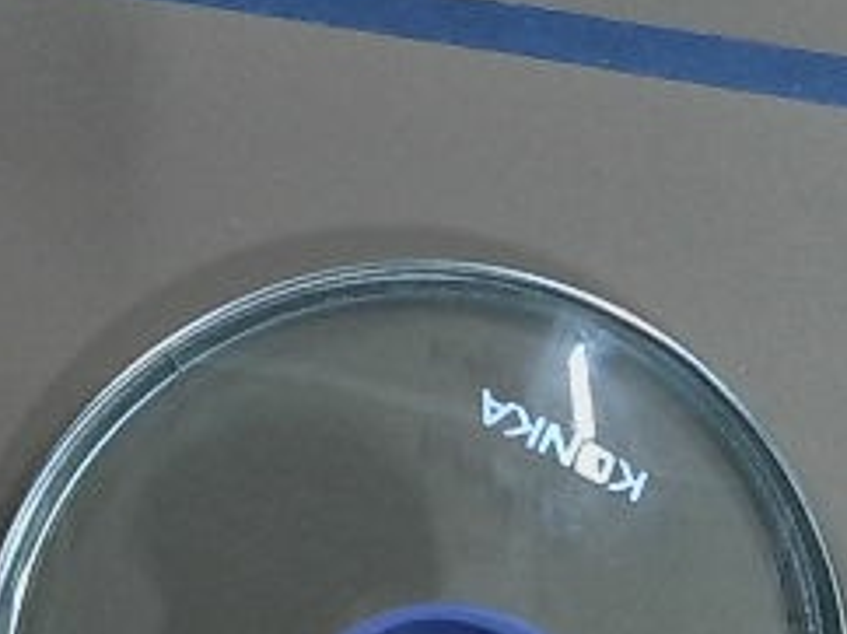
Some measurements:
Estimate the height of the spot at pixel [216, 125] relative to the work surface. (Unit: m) Its height is 0.00 m.
